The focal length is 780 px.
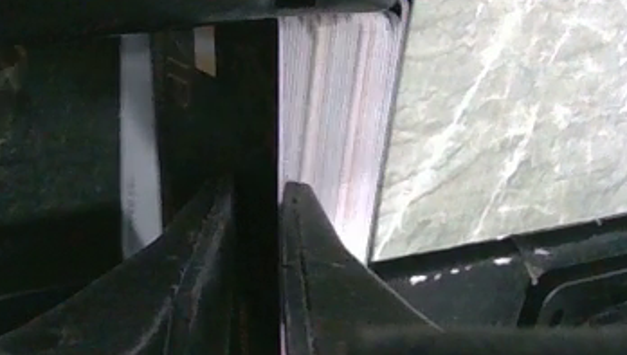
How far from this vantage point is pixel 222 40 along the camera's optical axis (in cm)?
13.5

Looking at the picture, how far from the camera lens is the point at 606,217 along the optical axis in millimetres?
318

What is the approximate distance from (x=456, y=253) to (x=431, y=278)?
0.046ft

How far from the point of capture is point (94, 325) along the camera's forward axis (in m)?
0.081

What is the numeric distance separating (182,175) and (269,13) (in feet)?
0.208

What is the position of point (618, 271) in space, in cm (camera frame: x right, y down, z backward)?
(12.4, 3.7, -32.7)

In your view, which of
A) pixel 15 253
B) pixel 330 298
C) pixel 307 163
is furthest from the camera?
pixel 15 253

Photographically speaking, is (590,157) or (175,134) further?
(590,157)

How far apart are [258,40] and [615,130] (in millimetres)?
202

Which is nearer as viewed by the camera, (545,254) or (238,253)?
(238,253)

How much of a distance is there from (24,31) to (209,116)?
59 millimetres

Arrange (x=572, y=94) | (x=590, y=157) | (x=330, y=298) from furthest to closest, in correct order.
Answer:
(x=590, y=157) → (x=572, y=94) → (x=330, y=298)

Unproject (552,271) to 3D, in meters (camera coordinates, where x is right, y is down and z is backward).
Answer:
(0.092, 0.036, -0.311)

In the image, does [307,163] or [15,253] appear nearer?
[307,163]

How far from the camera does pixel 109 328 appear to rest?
0.262 ft

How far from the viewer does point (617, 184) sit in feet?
1.008

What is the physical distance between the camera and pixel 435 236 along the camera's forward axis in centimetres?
27.3

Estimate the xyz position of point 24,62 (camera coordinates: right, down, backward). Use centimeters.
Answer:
(-6.4, -2.5, -16.9)

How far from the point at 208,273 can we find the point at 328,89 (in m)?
0.049

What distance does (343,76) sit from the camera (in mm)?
141

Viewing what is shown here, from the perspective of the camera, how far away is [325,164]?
148mm

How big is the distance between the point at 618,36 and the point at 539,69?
3.4cm

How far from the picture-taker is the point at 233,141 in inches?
5.66
